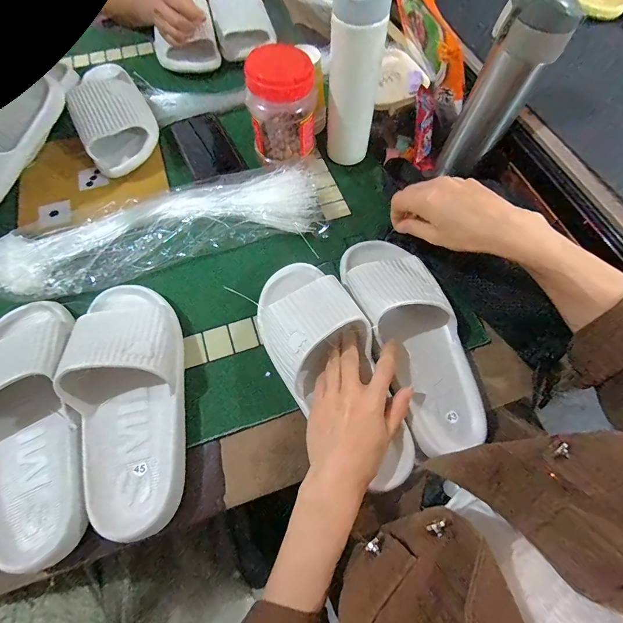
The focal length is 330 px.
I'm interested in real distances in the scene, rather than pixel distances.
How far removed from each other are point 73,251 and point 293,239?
0.277 meters

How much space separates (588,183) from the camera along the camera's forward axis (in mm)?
366

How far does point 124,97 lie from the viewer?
1.649 feet

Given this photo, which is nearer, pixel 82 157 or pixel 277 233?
pixel 277 233

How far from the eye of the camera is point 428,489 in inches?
13.05

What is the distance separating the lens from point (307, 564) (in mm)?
266

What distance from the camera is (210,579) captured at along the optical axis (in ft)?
1.608

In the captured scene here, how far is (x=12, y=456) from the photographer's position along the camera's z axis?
324mm

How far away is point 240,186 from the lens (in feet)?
1.509

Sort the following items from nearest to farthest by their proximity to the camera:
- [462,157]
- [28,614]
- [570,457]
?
[570,457], [28,614], [462,157]

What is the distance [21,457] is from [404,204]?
0.465 meters

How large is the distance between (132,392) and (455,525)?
12.69 inches

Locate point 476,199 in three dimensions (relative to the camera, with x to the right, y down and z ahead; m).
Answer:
(0.155, -0.105, 0.306)

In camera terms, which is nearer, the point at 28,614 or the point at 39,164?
the point at 28,614

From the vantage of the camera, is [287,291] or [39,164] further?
[39,164]

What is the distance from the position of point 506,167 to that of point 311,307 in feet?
1.156

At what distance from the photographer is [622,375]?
29.9cm

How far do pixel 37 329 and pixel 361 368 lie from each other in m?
0.356

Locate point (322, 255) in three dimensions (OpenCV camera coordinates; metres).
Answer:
(0.015, -0.075, 0.440)

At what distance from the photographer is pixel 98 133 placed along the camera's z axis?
485 mm

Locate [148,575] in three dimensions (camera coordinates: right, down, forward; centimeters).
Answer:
(-20.5, 33.3, 41.1)

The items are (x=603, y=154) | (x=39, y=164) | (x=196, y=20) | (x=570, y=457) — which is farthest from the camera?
(x=603, y=154)

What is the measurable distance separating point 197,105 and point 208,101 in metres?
0.021
